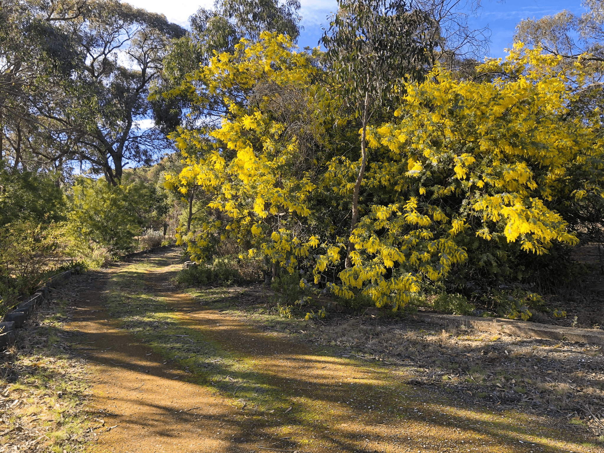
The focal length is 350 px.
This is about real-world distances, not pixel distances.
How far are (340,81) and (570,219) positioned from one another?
20.9ft

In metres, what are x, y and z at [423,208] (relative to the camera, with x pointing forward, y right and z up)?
(7.11, 2.43, 0.36)

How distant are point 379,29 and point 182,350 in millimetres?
6009

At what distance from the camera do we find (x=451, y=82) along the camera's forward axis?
22.8 ft

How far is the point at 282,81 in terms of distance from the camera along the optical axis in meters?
8.04

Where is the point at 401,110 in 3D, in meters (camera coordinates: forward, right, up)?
(7.56, 2.11, 2.47)

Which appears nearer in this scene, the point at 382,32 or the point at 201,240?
the point at 382,32

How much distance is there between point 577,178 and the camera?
7285mm

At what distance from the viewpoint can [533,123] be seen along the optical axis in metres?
6.38

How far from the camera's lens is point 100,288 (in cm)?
878

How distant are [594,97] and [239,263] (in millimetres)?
10422

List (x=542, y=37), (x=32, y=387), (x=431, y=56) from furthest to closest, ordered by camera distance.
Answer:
(x=542, y=37)
(x=431, y=56)
(x=32, y=387)

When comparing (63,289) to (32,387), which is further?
(63,289)

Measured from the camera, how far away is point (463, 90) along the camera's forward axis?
6.63m

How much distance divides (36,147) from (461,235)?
2183 cm

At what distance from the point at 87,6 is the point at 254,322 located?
16.3 m

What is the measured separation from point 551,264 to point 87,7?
19.3m

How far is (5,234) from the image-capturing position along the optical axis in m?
6.71

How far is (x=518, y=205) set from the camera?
5.47m

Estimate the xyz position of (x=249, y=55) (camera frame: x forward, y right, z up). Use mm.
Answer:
(9109, -1336, 4378)

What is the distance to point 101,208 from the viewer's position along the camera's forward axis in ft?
44.3

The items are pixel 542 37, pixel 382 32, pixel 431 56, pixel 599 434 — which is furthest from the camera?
pixel 542 37

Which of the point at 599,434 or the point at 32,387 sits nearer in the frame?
the point at 599,434
